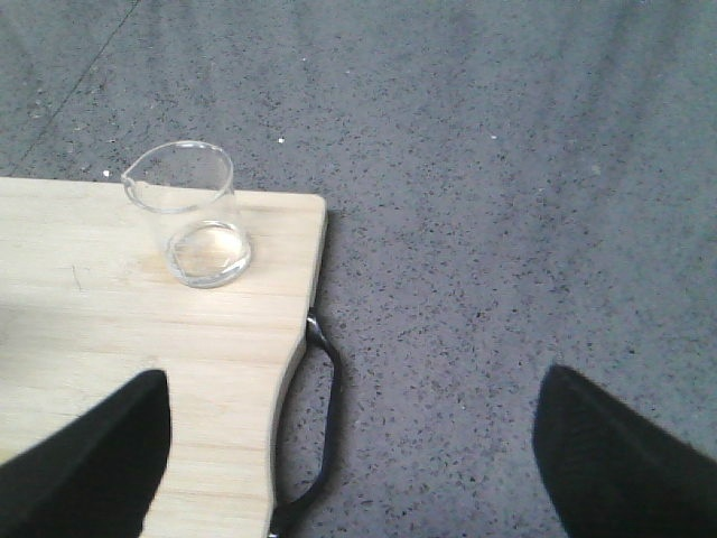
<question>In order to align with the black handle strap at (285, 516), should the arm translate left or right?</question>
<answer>left</answer>
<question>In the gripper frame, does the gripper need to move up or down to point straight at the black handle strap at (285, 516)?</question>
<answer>down</answer>
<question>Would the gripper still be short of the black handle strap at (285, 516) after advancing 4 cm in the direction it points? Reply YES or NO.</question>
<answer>YES</answer>
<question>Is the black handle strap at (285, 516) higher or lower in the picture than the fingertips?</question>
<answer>lower</answer>
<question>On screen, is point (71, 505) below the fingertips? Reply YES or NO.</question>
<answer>YES</answer>
